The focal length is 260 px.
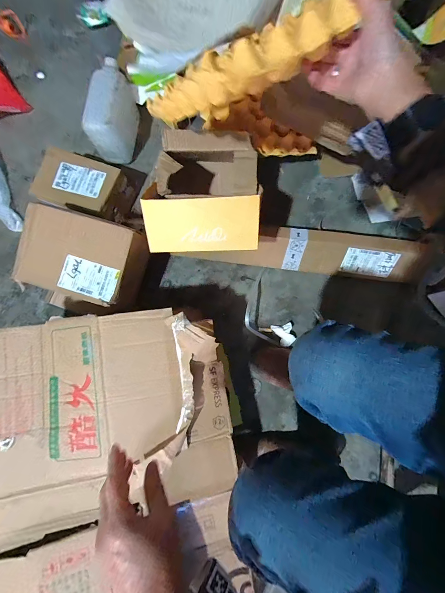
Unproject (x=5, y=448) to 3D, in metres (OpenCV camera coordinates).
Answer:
(-0.412, 0.290, 0.495)

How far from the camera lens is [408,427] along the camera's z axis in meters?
0.271

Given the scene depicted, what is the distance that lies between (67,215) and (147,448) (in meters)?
0.527

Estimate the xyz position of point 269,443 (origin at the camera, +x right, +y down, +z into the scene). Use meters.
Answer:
(0.117, 0.370, 0.654)

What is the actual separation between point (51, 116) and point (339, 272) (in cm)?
107.5

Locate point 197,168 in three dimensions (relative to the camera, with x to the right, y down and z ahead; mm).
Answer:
(-68, -345, 701)

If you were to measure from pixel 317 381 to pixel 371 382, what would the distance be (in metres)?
0.051

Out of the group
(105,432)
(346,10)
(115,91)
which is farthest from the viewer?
(115,91)

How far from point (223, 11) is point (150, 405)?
96.7 centimetres

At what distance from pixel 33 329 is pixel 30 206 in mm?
274

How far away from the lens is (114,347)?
0.503m

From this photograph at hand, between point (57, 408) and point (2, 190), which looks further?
point (2, 190)

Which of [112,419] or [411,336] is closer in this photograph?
[112,419]

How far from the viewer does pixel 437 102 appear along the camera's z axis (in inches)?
11.12

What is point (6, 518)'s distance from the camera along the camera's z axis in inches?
18.94

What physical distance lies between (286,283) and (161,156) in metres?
0.458

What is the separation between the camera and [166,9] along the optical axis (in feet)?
2.301

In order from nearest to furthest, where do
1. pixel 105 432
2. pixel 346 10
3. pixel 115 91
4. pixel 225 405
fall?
pixel 346 10
pixel 105 432
pixel 225 405
pixel 115 91

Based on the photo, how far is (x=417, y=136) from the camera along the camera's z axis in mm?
287

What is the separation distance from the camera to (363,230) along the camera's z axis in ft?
2.597

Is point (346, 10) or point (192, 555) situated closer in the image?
point (346, 10)

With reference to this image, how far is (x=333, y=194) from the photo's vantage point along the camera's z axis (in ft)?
2.648

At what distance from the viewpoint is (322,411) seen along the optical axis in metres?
0.297
